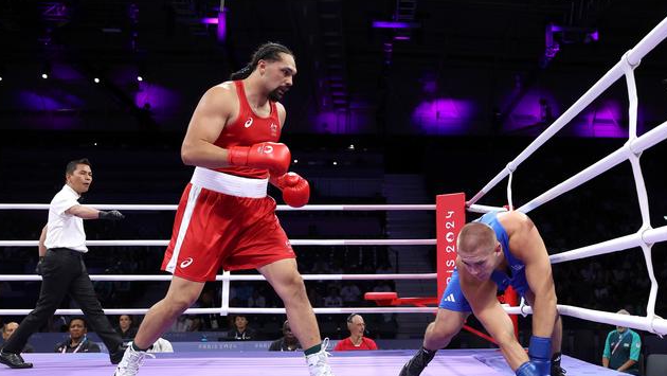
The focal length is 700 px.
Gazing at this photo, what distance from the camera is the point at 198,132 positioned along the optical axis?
2308mm

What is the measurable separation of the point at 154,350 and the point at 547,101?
12428mm

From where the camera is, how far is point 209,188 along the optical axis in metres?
2.43

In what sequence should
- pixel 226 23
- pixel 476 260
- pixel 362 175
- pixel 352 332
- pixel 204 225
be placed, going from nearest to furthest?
pixel 476 260 → pixel 204 225 → pixel 352 332 → pixel 226 23 → pixel 362 175

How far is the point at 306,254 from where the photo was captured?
467 inches

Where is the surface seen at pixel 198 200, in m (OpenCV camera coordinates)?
(-0.47, 0.04, 2.45)

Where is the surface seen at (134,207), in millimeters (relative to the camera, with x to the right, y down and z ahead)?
(-1202, 115, 4252)

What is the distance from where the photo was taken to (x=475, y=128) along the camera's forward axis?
52.6 ft

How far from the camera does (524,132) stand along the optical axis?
1575 centimetres

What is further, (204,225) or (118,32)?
(118,32)

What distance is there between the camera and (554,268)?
12.0m

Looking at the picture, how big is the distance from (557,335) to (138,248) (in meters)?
10.1

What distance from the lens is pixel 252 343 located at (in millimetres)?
6435

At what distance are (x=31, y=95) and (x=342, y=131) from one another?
701cm

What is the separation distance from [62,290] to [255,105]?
1.74 m

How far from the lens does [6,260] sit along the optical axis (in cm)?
1107

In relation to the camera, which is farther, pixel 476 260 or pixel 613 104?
pixel 613 104

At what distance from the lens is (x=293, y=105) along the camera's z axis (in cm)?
1599

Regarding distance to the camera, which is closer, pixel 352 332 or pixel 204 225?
pixel 204 225

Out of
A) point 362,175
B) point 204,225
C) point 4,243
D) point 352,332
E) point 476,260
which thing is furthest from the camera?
point 362,175

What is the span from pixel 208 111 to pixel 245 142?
7.3 inches

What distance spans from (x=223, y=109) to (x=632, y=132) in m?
1.29

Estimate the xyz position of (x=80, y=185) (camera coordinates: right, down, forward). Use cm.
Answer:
(-132, -1, 366)
